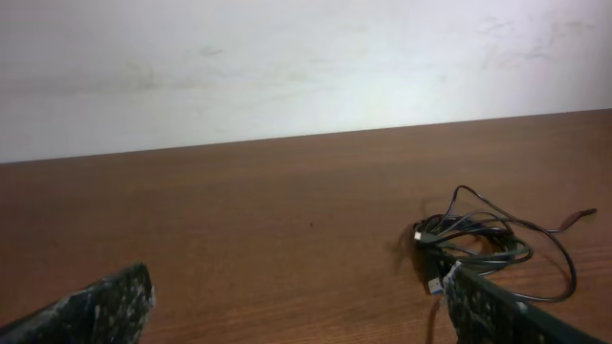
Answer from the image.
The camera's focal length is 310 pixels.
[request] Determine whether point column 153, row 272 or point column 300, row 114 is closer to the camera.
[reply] point column 153, row 272
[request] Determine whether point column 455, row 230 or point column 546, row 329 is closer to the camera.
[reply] point column 546, row 329
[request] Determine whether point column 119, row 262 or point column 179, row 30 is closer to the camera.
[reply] point column 119, row 262
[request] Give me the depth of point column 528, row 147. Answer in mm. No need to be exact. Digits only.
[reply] 573
